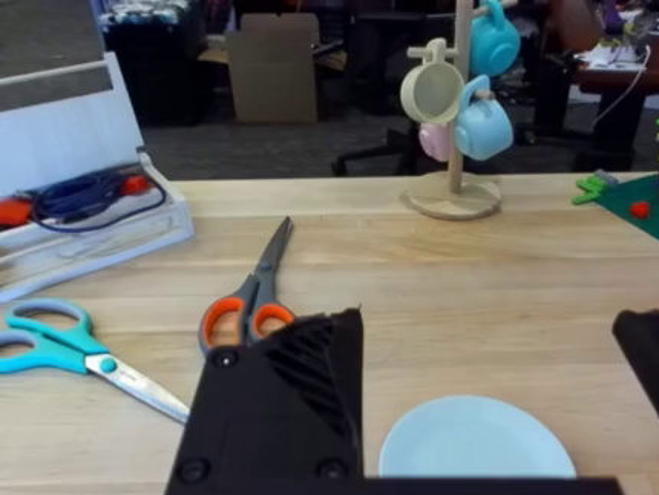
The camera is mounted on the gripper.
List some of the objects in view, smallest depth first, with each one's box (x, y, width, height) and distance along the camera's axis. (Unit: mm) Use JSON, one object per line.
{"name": "light blue plate", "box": [379, 395, 196, 83], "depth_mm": 353}
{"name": "orange and black scissors", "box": [199, 218, 97, 138], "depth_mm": 461}
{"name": "blue mug", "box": [454, 75, 59, 86], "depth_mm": 517}
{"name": "cream mug", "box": [400, 38, 64, 86], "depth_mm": 517}
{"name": "blue cable", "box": [31, 172, 136, 61], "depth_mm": 521}
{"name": "blue mug", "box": [470, 0, 50, 77], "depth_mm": 566}
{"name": "cardboard box", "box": [227, 14, 92, 109], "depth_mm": 2927}

